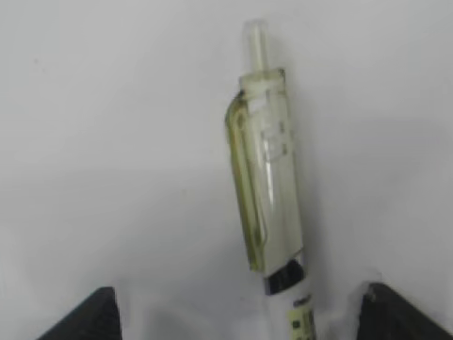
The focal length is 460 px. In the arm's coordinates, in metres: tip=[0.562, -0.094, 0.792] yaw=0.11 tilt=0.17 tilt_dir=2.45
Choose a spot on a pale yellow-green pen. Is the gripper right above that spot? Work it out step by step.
Pale yellow-green pen: pixel (277, 237)
Going straight down, the gripper lands at: (238, 290)
Gap right in the picture ~ 0.010 m
Gap up in the picture ~ 0.019 m
Picture right, in the arm's axes = (cos(yaw), sin(yaw)) = (cos(0.11), sin(0.11)) = (0.994, 0.110)
Picture up, in the arm's axes = (-sin(yaw), cos(yaw)) = (-0.110, 0.994)
Move = gap right * picture right + gap up * picture up = 0.010 * (0.994, 0.110) + 0.019 * (-0.110, 0.994) = (0.008, 0.020) m
Goal = tip + move = (0.562, -0.094) + (0.008, 0.020) = (0.570, -0.074) m
Length of the move = sqrt(0.008**2 + 0.020**2) = 0.022 m
Lined up (within 0.02 m)? 0.022 >= 0.02, so no
